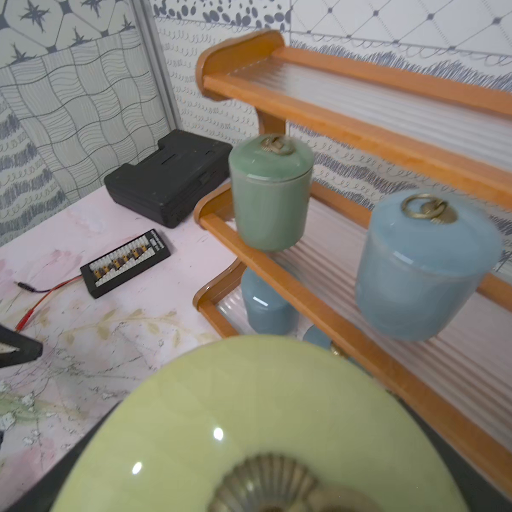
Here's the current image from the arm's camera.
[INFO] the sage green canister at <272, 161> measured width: 0.07m.
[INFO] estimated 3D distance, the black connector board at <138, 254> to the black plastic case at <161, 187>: 0.13m.
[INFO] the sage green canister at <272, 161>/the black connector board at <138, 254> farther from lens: The black connector board.
